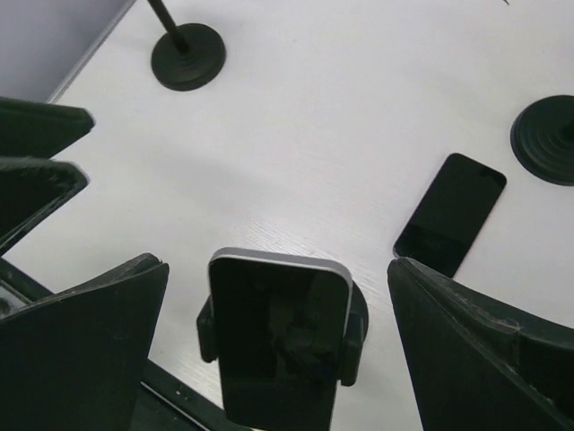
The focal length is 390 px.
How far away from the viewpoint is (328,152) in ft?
1.609

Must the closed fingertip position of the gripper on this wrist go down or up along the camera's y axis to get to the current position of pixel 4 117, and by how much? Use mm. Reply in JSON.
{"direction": "up", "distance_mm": 75}

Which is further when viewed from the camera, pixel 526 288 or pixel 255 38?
pixel 255 38

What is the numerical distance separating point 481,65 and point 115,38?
541 millimetres

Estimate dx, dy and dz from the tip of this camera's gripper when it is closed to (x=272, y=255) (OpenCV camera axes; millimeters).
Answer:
(-3, 2, 37)

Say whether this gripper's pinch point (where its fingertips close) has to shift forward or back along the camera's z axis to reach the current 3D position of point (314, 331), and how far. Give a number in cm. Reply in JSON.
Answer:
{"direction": "forward", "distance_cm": 4.9}

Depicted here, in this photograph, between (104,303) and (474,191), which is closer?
(104,303)

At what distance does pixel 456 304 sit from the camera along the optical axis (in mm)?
94

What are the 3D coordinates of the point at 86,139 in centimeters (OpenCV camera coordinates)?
(-28.8, -10.9, 54.8)

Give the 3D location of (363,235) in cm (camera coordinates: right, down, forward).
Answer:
(8.9, 2.3, 45.1)

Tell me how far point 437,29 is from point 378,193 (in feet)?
0.839

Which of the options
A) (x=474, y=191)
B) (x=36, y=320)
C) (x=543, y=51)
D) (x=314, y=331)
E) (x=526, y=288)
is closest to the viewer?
(x=36, y=320)

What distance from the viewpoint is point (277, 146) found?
503 millimetres

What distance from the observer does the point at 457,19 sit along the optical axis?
0.528 metres

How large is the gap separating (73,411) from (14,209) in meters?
0.112

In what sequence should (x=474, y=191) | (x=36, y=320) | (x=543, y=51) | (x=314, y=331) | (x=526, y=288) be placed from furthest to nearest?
(x=543, y=51)
(x=474, y=191)
(x=526, y=288)
(x=314, y=331)
(x=36, y=320)

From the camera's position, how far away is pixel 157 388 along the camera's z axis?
0.425m

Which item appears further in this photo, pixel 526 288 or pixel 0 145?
pixel 526 288

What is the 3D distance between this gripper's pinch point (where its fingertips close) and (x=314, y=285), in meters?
0.042

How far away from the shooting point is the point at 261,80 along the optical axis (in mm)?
539

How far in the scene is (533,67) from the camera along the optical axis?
0.490m

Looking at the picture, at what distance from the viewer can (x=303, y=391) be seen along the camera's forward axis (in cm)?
22.6

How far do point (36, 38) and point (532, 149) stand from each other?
0.695m

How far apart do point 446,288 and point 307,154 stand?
0.401 meters

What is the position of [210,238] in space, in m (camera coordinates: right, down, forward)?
(-0.094, 0.028, 0.475)

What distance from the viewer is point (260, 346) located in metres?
0.209

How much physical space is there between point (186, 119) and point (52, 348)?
1.624 ft
